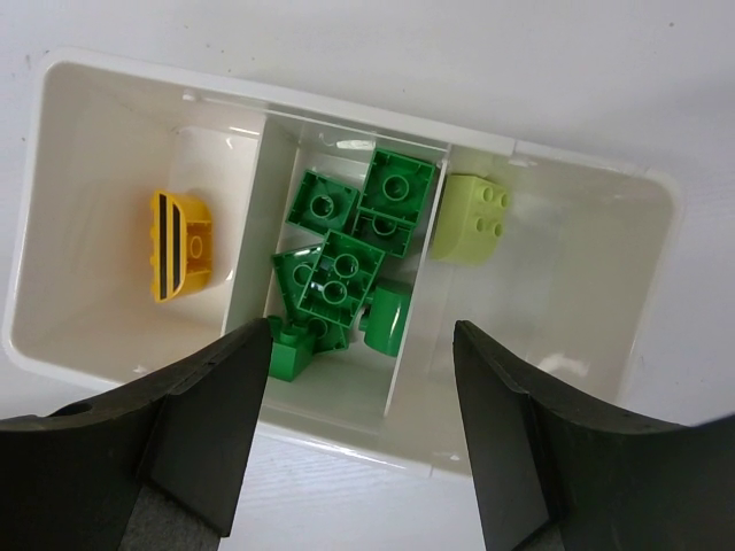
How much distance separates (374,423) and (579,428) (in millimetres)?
164

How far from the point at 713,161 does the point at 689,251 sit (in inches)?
2.09

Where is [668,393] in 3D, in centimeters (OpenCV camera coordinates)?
(17.6, 7.3, 26.9)

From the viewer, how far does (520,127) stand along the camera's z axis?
0.262 meters

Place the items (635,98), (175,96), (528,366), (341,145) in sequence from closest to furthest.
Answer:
1. (528,366)
2. (175,96)
3. (341,145)
4. (635,98)

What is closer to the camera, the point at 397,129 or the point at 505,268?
the point at 397,129

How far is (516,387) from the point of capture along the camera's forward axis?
0.292 feet

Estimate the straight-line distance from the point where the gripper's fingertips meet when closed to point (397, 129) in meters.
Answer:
0.082

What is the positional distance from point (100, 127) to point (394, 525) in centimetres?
28.7

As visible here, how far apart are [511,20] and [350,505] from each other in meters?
0.315

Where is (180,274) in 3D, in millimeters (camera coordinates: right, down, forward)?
(-110, 2, 250)

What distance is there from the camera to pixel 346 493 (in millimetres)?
292

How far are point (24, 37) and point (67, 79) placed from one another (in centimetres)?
14.3

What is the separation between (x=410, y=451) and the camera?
0.644ft

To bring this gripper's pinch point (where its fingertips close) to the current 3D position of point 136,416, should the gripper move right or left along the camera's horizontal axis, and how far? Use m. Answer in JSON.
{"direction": "left", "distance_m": 0.032}

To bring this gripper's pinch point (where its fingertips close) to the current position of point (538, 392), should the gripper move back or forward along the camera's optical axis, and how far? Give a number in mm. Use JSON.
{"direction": "back", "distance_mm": 63}

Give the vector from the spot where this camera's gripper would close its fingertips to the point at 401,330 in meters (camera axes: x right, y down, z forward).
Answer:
(0.017, 0.009, 0.072)

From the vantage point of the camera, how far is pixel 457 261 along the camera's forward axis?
24.4cm

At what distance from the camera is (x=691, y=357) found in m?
0.266

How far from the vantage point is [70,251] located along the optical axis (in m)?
0.219

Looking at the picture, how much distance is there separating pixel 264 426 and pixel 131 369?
0.074m

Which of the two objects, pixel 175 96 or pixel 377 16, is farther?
pixel 377 16

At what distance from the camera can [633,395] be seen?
0.271 m

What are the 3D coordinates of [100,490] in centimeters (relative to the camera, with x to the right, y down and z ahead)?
(-3.8, 3.0, 6.1)

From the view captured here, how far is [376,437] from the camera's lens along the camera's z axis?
0.663 ft

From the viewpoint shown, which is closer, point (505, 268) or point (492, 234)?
point (492, 234)

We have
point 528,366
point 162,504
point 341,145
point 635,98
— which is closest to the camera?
point 162,504
